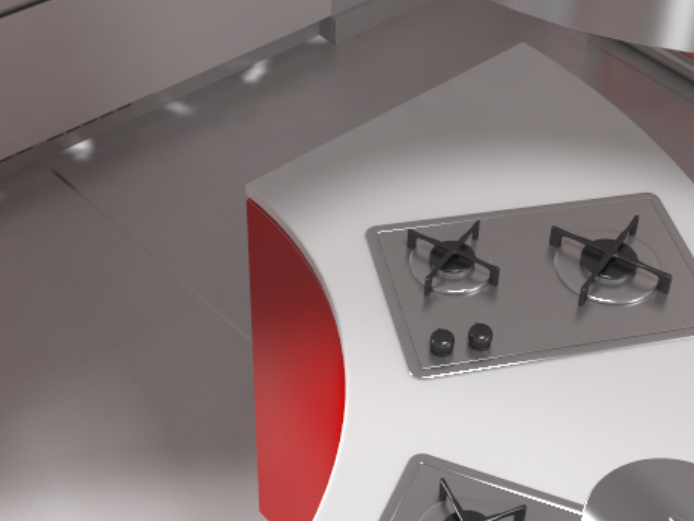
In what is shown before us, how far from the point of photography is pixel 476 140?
2087 mm

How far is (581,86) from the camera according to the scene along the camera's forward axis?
7.23 feet

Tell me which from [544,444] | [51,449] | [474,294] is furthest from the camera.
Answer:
[51,449]

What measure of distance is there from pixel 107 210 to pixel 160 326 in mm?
421

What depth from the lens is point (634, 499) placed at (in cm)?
133

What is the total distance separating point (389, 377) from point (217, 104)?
202cm

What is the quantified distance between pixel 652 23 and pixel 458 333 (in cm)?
91

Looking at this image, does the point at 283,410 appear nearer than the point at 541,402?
No

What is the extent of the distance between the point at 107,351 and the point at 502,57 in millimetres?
1171

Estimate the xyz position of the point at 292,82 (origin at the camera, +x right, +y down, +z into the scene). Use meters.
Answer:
(-0.15, -0.49, 3.70)

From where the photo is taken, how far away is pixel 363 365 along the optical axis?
1736mm

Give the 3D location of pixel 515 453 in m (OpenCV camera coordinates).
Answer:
(0.21, 0.24, 1.63)

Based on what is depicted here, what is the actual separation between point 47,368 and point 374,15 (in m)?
1.52

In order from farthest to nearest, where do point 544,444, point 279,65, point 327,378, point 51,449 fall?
point 279,65 → point 51,449 → point 327,378 → point 544,444

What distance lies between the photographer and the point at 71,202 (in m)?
3.32

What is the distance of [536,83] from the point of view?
2.21 m

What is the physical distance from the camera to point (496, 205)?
197 centimetres

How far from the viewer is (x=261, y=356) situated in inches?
87.4

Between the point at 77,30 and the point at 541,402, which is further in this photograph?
the point at 77,30

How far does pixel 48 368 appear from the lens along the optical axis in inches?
115

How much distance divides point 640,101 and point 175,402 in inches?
63.4

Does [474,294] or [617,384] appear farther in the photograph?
[474,294]

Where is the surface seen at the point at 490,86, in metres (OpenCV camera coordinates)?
(0.24, -0.29, 2.20)
